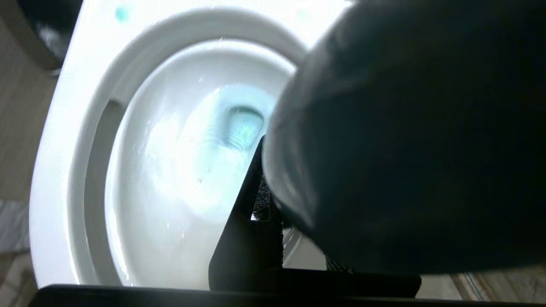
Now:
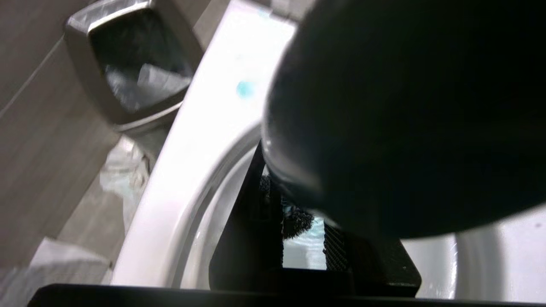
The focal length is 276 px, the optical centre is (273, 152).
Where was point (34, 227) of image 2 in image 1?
[21, 181]
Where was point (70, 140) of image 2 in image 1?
[34, 103]
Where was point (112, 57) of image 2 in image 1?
[46, 17]
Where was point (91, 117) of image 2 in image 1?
[49, 80]
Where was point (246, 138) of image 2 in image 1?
[131, 57]
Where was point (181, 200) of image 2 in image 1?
[80, 108]
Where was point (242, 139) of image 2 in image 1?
[126, 57]
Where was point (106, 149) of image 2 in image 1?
hidden
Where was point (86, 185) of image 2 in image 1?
hidden
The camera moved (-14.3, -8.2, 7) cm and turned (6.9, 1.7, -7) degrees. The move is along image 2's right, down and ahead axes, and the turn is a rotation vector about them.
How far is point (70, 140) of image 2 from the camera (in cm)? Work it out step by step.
Same point in image 1: (34, 103)
Lens distortion: small
Corrected for the turn = (34, 103) rotated by (-6.9, -1.7, 7) degrees = (30, 107)
Parallax in x = 30 - 70 = -40 px
Pixels from centre = 30 - 273 = -243 px
Depth = (focal length * move right - pixels from centre * move ahead) / parallax = (276 * (-14.3) - (-243) * 7) / (-40) = (-3946.8 - (-1701)) / (-40) = -2245.8 / (-40) = 56.1 cm
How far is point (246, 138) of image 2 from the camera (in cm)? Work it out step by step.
Same point in image 1: (131, 57)
Lens distortion: small
Corrected for the turn = (131, 57) rotated by (-6.9, -1.7, 7) degrees = (136, 75)
Parallax in x = 136 - 246 = -110 px
Pixels from centre = 136 - 273 = -137 px
Depth = (focal length * move right - pixels from centre * move ahead) / parallax = (276 * (-14.3) - (-137) * 7) / (-110) = (-3946.8 - (-959)) / (-110) = -2987.8 / (-110) = 27.2 cm
